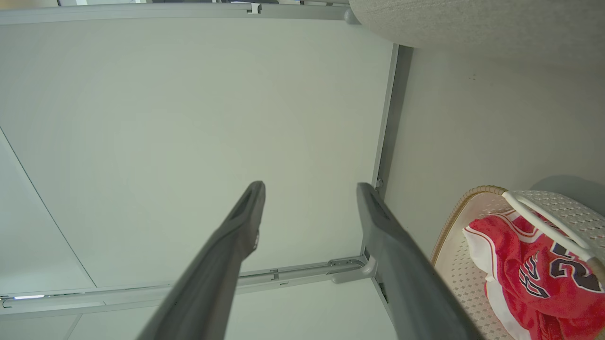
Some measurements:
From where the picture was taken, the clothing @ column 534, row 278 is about 12.5 in away.
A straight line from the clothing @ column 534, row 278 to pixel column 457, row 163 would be 12.5 in long.
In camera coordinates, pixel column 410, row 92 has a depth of 29.1 in.
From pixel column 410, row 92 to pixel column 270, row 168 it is 20.6 in.
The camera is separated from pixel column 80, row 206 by 30.5 in.
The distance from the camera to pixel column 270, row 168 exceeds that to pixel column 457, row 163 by 9.4 in.
